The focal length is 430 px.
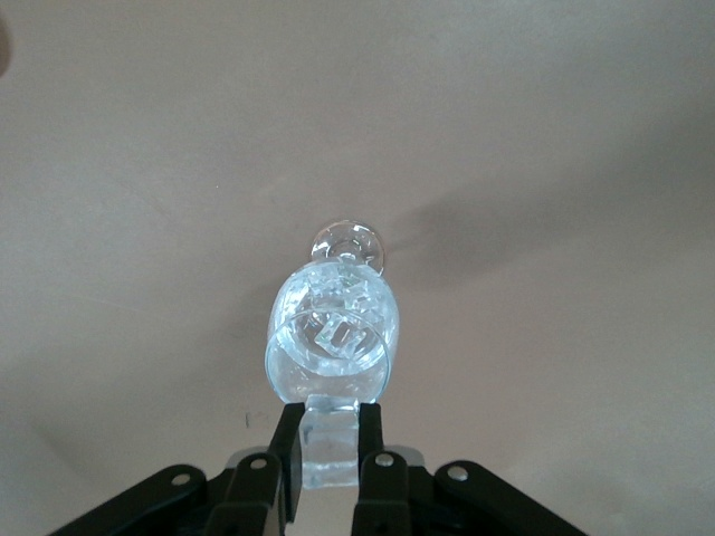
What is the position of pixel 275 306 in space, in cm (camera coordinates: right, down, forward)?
(-4.8, 2.1, 24.7)

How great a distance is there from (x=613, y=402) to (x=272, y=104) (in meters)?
0.445

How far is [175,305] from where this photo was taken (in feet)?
1.409

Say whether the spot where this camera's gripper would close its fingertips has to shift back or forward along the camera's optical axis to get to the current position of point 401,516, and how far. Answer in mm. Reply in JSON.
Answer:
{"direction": "back", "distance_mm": 76}

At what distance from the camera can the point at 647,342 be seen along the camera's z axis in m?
0.422

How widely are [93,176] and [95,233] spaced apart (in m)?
0.054

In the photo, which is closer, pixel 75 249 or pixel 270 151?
pixel 270 151

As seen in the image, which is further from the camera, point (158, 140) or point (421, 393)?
point (421, 393)

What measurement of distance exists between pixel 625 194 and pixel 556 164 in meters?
0.068

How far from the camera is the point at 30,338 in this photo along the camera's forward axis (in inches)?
17.66

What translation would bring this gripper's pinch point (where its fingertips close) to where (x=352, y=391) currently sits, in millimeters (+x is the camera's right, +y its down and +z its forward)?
(7, 2, 55)

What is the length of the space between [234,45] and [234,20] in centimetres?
1.8

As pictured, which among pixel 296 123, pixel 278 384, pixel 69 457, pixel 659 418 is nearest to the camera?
pixel 278 384

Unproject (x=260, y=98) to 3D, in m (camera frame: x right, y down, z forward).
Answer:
(-0.084, -0.146, 0.366)

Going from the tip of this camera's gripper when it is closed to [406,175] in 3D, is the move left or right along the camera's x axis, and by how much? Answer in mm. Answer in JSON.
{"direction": "right", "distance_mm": 51}

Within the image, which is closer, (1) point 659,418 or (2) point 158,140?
(2) point 158,140

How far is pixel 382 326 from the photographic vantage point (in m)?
0.239

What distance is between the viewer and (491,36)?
1.128 feet

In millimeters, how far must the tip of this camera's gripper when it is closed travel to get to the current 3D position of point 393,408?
309

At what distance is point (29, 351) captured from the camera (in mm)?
453

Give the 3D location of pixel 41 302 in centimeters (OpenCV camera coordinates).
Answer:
(-32.3, 3.3, 43.5)

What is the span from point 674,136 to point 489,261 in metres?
0.183

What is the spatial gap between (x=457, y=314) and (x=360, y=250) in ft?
0.374

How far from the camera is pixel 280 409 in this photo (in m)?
0.463

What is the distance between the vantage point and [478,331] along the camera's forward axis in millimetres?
425

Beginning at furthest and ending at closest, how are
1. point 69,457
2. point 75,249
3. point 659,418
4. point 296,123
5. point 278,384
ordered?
1. point 69,457
2. point 659,418
3. point 75,249
4. point 296,123
5. point 278,384

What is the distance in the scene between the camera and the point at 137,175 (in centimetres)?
39.1
